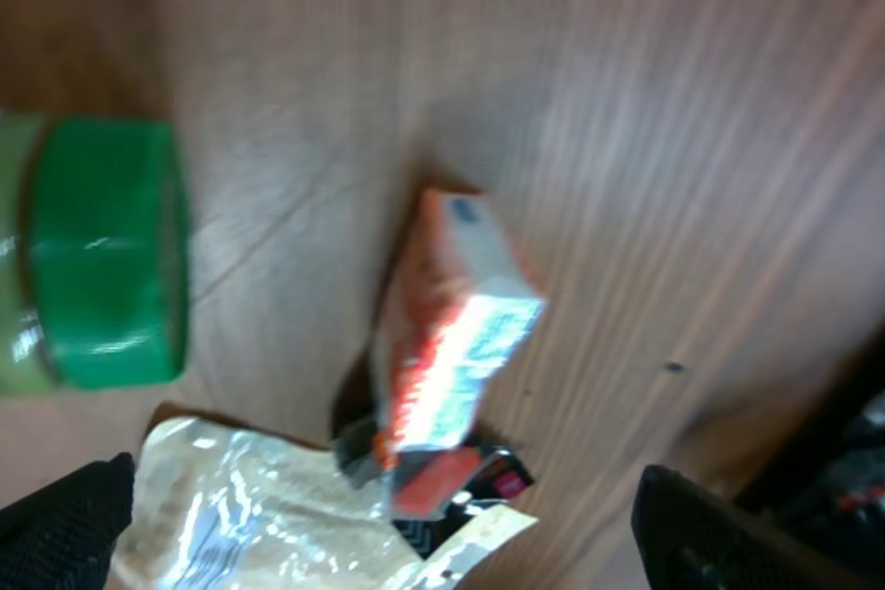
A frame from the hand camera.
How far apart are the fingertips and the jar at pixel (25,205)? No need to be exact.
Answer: Roughly 8 centimeters
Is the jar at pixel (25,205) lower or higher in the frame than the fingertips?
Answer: Higher
